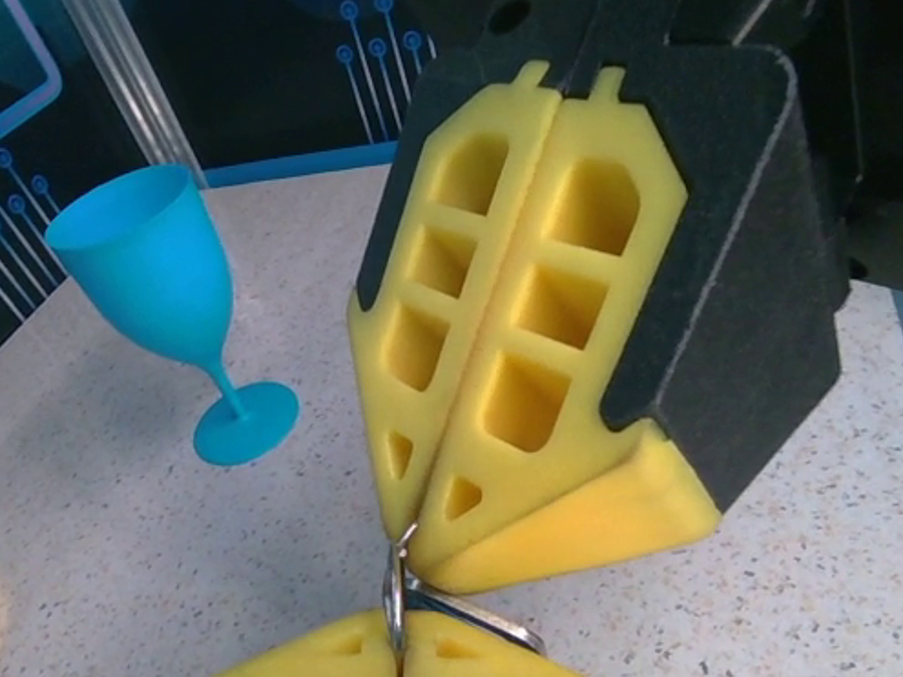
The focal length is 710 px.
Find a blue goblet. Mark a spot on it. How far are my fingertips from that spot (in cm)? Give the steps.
Where the fingertips would meet: at (403, 652), depth: about 9.3 cm
Blue goblet: at (166, 292), depth: about 36.4 cm
Forward = object depth - fingertip depth = 36.4 - 9.3 = 27.1 cm
Right of the fingertips: about -11.8 cm
Down from the fingertips: about -8.5 cm
Distance = sqrt(forward^2 + right^2 + down^2) = sqrt(27.1^2 + (-11.8)^2 + (-8.5)^2) = 30.8 cm
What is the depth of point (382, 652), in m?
0.078
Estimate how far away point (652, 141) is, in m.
0.073
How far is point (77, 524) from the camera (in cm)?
44.9
